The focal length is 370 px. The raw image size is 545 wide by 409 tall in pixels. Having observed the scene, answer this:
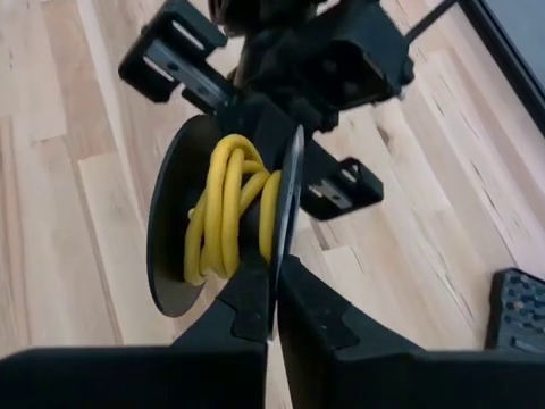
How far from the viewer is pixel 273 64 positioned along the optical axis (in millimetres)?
214

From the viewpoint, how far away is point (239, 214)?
0.117m

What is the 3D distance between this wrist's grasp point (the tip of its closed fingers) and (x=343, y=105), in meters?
0.142

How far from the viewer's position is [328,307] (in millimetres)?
74

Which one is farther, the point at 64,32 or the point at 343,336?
the point at 64,32

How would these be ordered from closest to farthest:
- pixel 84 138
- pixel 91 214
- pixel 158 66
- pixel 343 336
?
pixel 343 336 < pixel 158 66 < pixel 91 214 < pixel 84 138

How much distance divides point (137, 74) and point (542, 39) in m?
2.146

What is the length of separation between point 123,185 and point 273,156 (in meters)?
0.245

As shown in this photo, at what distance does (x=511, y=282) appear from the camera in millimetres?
428

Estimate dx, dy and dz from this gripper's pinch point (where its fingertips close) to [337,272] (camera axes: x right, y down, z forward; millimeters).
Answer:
(69, 54, 297)

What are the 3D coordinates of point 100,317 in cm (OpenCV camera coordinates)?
(-16.6, 10.9, 33.9)

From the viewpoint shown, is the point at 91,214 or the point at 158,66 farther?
the point at 91,214

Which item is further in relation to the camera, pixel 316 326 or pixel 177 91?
pixel 177 91

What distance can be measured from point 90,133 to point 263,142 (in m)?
0.286

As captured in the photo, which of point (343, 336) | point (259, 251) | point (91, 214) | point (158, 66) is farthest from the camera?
point (91, 214)

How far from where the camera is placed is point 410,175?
1.527ft

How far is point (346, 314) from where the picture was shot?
2.80 inches

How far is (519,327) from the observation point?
1.348ft

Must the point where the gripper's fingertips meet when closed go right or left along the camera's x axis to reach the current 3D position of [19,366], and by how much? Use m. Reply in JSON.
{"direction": "left", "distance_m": 0.024}

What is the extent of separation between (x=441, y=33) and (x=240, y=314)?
606mm

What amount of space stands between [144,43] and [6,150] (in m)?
0.296

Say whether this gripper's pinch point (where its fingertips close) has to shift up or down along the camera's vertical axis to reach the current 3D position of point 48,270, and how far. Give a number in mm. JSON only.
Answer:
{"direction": "down", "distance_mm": 46}

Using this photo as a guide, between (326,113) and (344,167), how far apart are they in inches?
1.52

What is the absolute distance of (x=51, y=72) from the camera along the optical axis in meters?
0.410

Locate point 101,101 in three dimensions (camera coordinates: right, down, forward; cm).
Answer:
(-19.9, -12.0, 41.1)

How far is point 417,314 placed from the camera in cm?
41.1

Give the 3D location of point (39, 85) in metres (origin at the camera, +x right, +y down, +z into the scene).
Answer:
(-0.270, -0.138, 0.401)
